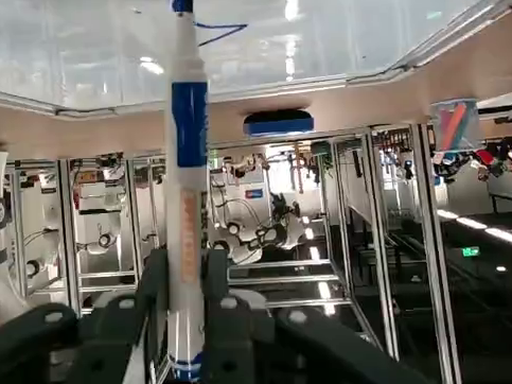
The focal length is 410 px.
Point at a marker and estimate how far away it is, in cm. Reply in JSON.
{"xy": [187, 98], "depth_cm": 13.0}
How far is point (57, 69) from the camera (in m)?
0.23
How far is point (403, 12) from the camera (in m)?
0.19
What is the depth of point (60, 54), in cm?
20.7
